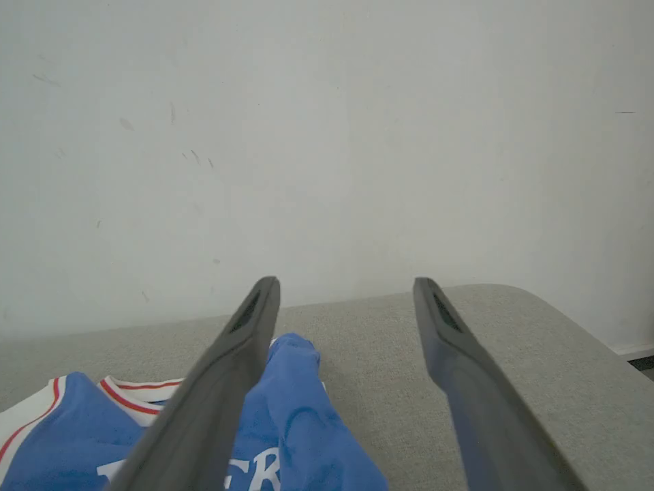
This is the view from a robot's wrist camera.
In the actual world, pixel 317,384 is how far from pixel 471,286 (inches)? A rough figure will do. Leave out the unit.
14

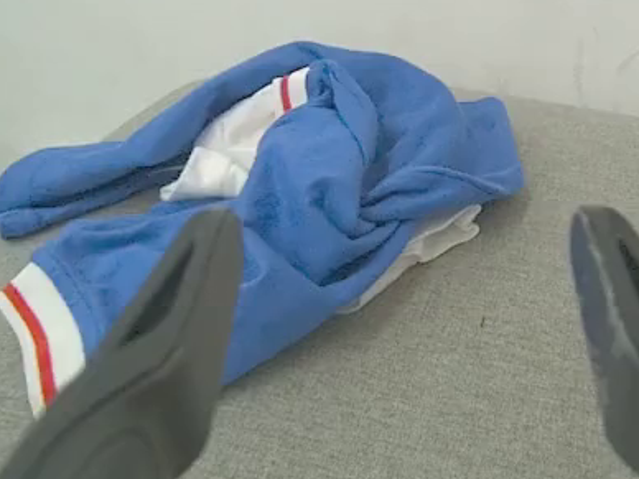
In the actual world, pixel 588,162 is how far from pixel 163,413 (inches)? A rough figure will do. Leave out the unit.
15

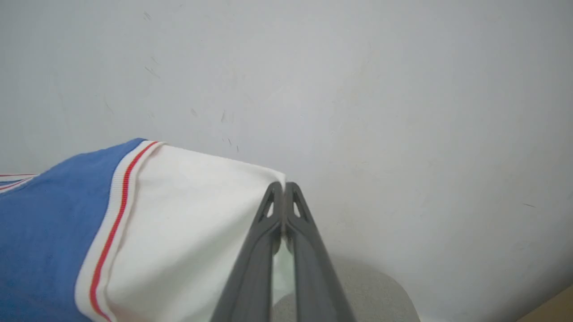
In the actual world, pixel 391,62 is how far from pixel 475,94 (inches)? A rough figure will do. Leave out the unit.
6

